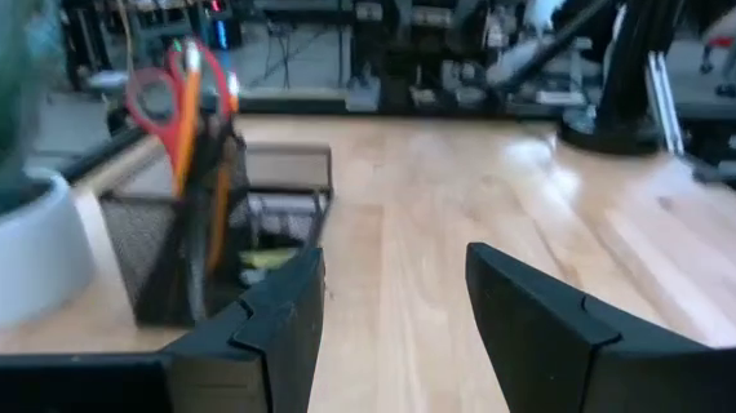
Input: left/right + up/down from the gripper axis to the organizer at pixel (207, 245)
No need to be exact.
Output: Left: 108 mm; down: 78 mm.
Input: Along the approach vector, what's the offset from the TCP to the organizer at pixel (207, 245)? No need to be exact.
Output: Approx. 151 mm.
